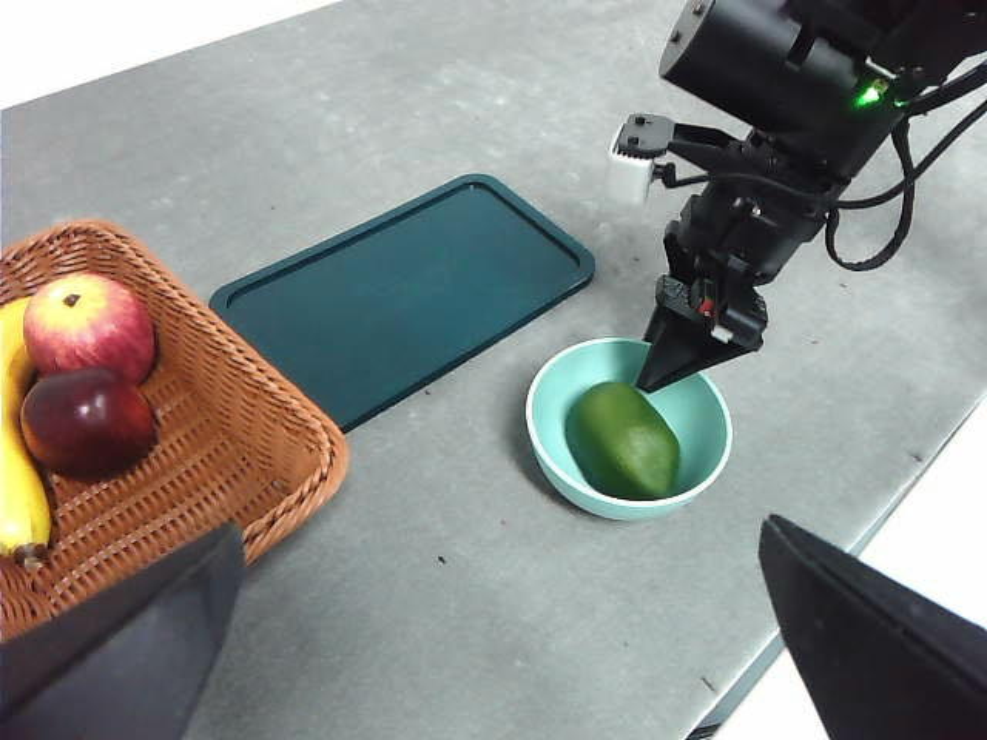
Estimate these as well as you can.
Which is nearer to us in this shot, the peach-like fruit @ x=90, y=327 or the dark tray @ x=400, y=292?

The peach-like fruit.

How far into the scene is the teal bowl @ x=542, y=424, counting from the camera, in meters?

0.434 m.

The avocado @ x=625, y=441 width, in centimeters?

5.4 cm.

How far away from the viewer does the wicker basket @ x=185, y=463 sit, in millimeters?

427 mm.

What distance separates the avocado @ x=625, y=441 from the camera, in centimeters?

41.3 cm.

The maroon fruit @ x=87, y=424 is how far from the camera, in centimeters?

38.1 cm.

